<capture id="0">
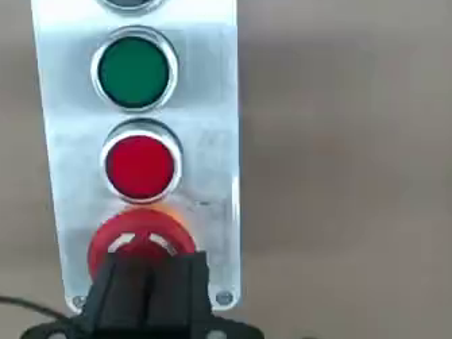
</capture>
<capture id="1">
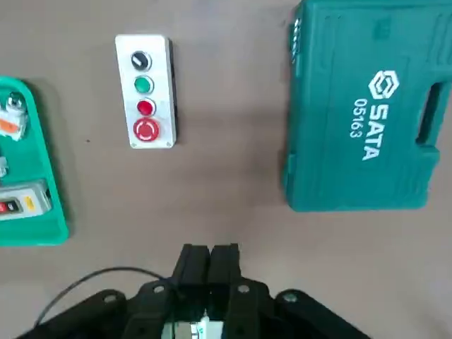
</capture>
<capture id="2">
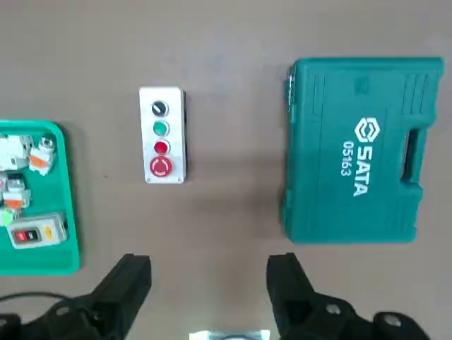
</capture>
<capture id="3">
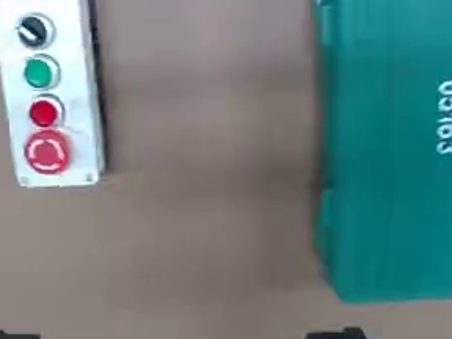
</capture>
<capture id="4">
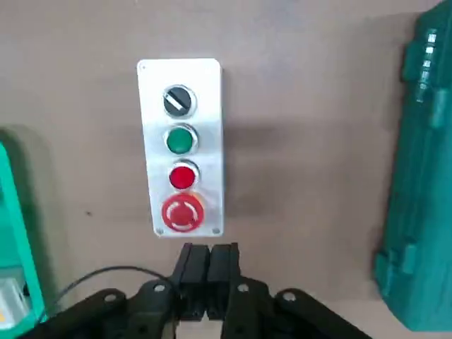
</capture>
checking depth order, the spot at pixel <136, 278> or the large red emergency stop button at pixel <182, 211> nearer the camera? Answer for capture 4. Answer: The large red emergency stop button at pixel <182, 211>
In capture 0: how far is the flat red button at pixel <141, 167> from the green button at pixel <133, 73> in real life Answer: Approx. 32 mm
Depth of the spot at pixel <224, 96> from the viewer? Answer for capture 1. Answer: Approx. 485 mm
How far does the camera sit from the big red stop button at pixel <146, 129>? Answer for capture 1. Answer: Approx. 420 mm
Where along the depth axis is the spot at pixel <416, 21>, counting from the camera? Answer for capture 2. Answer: Approx. 504 mm
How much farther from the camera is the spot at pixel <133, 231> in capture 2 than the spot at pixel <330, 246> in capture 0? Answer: 316 mm
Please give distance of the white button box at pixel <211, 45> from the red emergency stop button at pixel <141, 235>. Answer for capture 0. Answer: Approx. 68 mm
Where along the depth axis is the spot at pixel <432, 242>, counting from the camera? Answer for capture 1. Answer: Approx. 616 mm
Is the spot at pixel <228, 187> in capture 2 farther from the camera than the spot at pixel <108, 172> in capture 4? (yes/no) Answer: Yes
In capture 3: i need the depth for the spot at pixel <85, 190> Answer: Approx. 599 mm
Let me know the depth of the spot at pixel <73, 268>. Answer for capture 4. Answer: Approx. 370 mm
